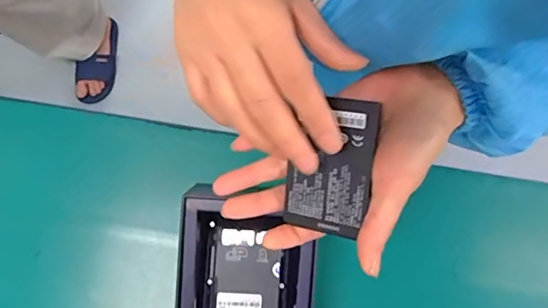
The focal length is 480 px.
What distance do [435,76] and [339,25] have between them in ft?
0.223

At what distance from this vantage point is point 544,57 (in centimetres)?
28.3

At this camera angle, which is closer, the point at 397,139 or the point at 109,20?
the point at 397,139

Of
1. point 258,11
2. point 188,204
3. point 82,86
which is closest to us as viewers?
point 258,11

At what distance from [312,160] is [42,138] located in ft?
1.347

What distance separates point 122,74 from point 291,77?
1122 mm

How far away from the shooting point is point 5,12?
0.930 meters

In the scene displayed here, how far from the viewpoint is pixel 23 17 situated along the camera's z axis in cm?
100.0

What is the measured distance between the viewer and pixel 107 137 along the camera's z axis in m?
0.542

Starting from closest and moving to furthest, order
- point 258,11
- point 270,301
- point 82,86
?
point 258,11 < point 270,301 < point 82,86

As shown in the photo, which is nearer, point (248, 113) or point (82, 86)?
point (248, 113)

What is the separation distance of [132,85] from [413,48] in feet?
3.752

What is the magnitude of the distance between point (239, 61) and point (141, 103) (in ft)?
3.606

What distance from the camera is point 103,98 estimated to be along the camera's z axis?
50.17 inches

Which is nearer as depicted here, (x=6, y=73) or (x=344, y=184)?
(x=344, y=184)

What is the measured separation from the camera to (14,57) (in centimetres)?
133.5

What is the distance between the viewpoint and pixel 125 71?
4.211 ft

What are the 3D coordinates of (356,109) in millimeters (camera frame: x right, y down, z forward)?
(51, -28, 295)

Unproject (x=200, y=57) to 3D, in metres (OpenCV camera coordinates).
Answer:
(-0.040, -0.053, 0.262)

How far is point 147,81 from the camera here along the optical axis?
1.301 meters

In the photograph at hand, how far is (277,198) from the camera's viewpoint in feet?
1.088

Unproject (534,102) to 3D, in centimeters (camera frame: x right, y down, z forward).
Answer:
(15.7, -3.1, 28.7)

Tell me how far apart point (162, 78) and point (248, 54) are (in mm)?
1104
